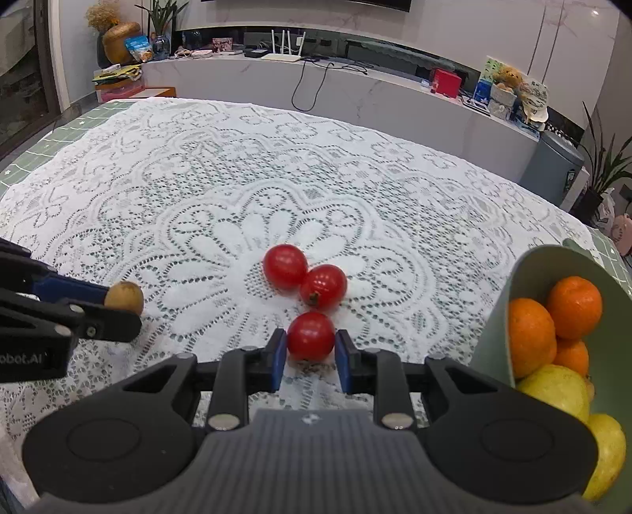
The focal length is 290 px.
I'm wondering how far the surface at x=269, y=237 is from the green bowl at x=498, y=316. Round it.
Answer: 7 inches.
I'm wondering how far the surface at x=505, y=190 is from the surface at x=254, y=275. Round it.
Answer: 15 inches.
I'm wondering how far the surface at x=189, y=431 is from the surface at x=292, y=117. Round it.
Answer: 18 inches.
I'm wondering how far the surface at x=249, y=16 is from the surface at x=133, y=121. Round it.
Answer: 60 inches.
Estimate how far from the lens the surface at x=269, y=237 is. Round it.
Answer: 9 inches.
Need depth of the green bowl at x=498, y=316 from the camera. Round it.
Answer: 5 inches.
